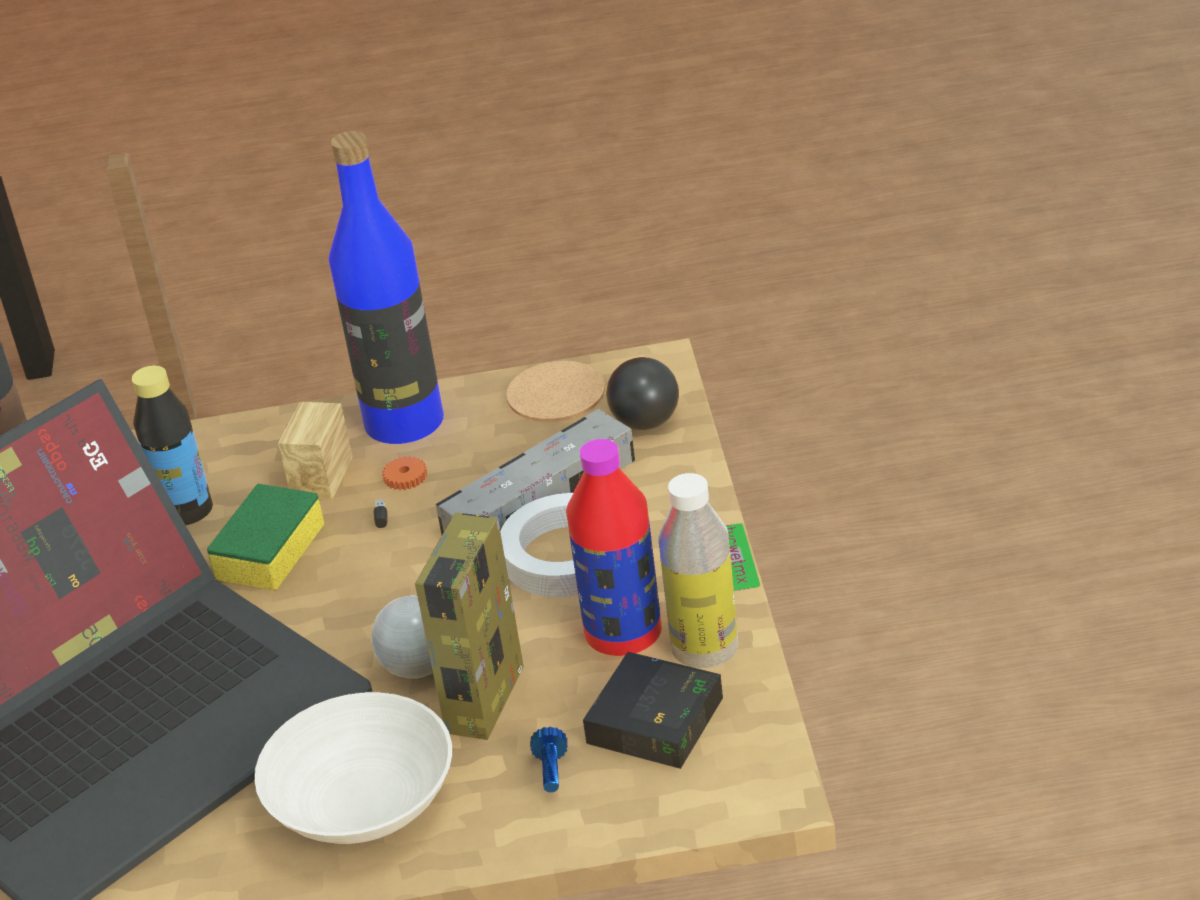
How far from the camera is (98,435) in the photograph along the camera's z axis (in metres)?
1.867

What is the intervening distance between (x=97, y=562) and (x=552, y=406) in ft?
1.496

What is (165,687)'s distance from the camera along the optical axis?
180.6cm

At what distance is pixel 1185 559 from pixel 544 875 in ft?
5.007

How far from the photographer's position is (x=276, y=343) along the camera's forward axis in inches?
139.69

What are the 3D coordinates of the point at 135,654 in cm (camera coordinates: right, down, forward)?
(-38.6, 17.0, 184.5)

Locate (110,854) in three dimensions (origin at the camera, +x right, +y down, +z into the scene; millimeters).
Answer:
(-367, 303, 1664)

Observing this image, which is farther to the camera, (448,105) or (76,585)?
(448,105)

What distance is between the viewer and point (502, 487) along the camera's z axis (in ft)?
6.335

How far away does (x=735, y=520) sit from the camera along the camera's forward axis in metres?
1.920

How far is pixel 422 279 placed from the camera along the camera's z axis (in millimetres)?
3655

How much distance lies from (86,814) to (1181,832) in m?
1.356

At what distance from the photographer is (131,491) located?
187.9 centimetres

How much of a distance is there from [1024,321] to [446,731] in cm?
189.7

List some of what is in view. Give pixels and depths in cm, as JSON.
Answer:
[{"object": "bottle", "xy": [381, 307], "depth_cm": 197.1}]

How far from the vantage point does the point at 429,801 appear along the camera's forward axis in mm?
1639

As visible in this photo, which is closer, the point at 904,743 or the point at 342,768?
the point at 342,768
